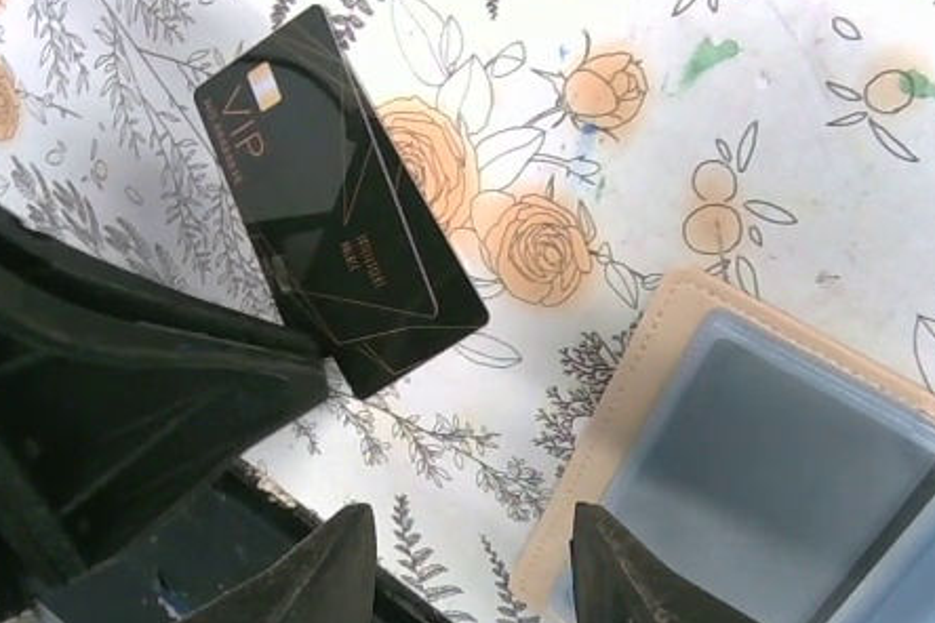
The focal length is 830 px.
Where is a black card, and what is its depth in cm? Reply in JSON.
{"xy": [363, 270], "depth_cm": 22.8}
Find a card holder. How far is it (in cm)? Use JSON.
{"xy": [868, 518], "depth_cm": 17.4}
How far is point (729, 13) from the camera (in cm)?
16.6
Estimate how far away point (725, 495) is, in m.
0.187
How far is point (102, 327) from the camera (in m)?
0.174
